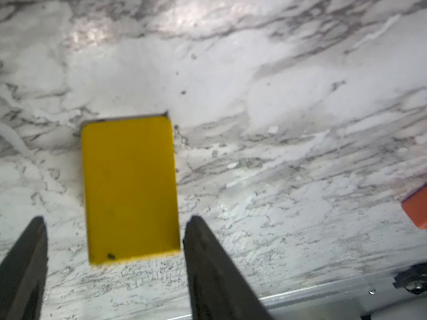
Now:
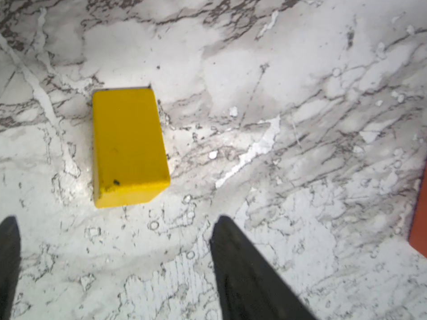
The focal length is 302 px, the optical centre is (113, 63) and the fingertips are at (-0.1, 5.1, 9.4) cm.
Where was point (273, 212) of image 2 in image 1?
[280, 197]
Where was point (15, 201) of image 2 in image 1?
out of view
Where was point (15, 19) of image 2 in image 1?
out of view
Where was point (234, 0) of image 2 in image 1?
[337, 0]
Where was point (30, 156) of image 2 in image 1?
out of view
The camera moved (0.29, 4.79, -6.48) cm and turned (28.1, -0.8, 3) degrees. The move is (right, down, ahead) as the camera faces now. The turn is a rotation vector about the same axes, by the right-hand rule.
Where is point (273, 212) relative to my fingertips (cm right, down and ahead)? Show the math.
In image 1: (280, 197)
Lens distortion: small
Without the rotation = (280, 197) rotated by (-28.1, 0.8, -3) degrees = (382, 436)
Disparity in y = 436 - 212 = 224 px
Pixels from centre = 436 - 63 = 373 px
Depth = (focal length * move down - pixels from centre * move ahead) / disparity = (302 * 4.79 - 373 * (-6.48)) / 224 = (1446.58 - (-2417.04)) / 224 = 3863.62 / 224 = 17.2 cm
Right of the camera ≈ 9.0 cm
Down from the camera ≈ 7.9 cm
From the fingertips = (right, down, depth) - fingertips = (9.0, 7.9, 17.2) - (-0.1, 5.1, 9.4) = (9.1, 2.8, 7.8) cm
Between the fingers? no
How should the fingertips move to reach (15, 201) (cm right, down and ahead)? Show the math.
In image 1: out of view, so can't triangulate
Estimated depth ≈ 14.6 cm
Right of the camera ≈ -4.8 cm
Down from the camera ≈ 6.3 cm
From the fingertips = (right, down, depth) - fingertips = (-4.8, 6.3, 14.6) - (-0.1, 5.1, 9.4) = (-4.7, 1.2, 5.2) cm
Between the fingers? no
